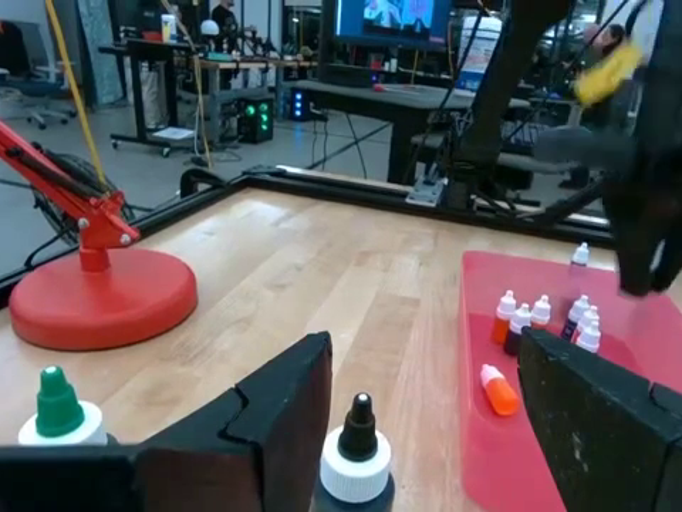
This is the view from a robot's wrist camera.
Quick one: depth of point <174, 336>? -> 16.4 inches
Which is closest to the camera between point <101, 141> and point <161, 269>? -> Point <161, 269>
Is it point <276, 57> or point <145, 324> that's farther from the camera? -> Point <276, 57>
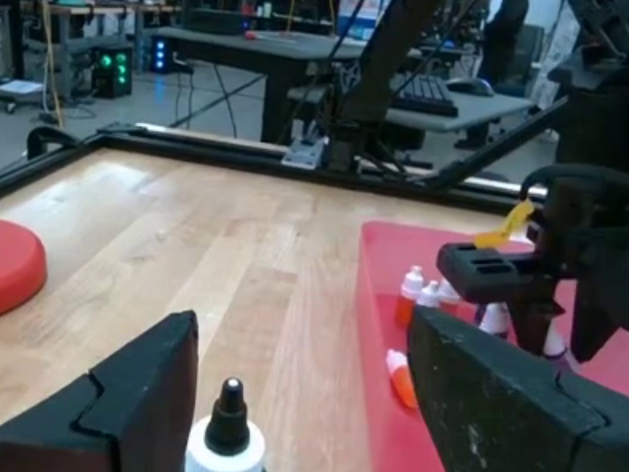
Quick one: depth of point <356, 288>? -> 19.9 inches
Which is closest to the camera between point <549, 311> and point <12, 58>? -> Point <549, 311>
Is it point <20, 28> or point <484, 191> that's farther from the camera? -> Point <20, 28>
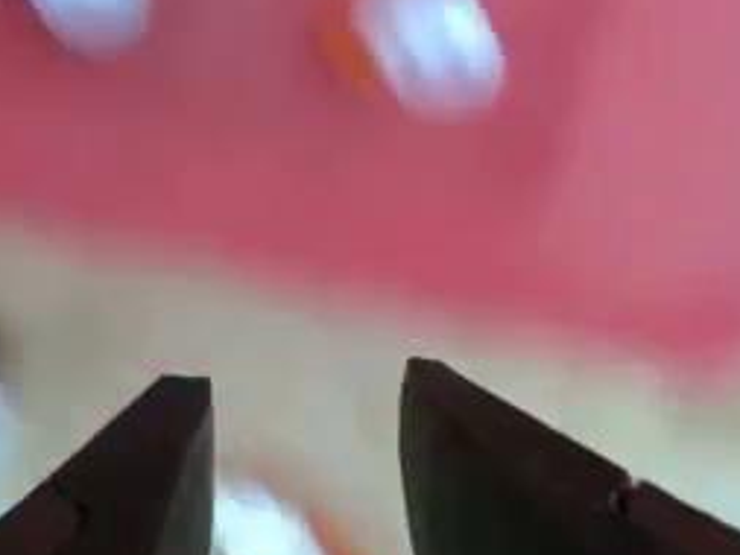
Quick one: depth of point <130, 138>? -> 6.8 inches
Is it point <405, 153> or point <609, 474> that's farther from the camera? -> Point <405, 153>
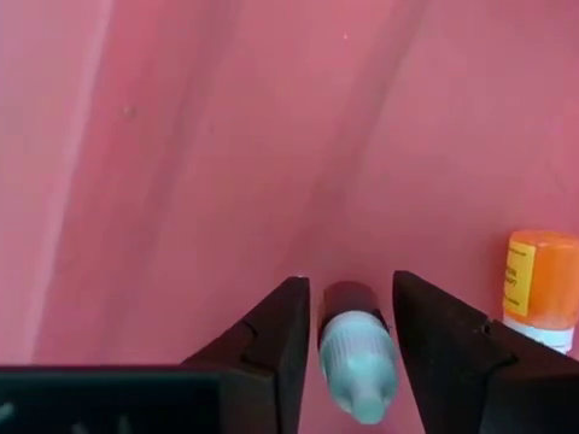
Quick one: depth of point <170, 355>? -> 4.6 inches
